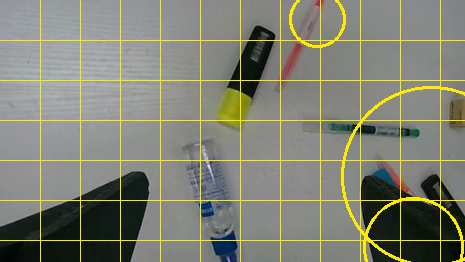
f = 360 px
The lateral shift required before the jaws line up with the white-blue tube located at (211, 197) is 4.3 centimetres left.
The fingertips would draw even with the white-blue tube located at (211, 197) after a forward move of 8.0 centimetres.
